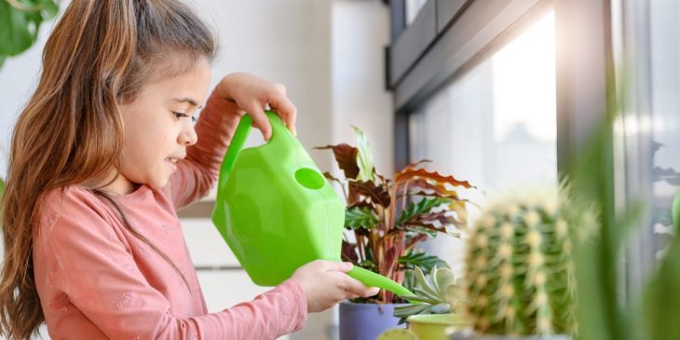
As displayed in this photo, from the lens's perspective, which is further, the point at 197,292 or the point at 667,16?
the point at 197,292

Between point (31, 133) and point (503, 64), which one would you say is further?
point (503, 64)

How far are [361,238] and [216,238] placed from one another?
1.08 meters

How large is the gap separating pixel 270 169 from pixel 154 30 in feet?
0.78

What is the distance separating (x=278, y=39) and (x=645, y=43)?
61.2 inches

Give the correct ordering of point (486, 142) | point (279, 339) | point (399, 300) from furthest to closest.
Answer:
1. point (279, 339)
2. point (486, 142)
3. point (399, 300)

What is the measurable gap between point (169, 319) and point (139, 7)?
411 millimetres

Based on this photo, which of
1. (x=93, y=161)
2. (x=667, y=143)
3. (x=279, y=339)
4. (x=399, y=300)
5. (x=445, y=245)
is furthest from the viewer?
(x=279, y=339)

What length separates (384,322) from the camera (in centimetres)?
108

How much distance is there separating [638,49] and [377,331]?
1.69 ft

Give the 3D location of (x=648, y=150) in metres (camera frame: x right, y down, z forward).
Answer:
(0.29, -0.02, 0.74)

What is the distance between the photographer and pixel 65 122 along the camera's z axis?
3.26 ft

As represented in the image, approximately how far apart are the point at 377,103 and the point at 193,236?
0.64 m

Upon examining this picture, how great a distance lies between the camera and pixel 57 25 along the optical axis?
3.43ft

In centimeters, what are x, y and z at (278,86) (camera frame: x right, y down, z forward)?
(-9, -12, 115)

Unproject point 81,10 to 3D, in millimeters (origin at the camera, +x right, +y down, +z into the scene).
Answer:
(-332, -204, 1014)

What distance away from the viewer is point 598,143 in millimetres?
274

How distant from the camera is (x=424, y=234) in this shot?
119cm

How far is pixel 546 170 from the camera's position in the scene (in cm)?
106

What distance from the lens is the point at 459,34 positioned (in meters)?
1.24

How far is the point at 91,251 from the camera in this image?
2.97ft

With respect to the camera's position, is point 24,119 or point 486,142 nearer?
point 24,119

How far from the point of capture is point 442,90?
5.56 feet
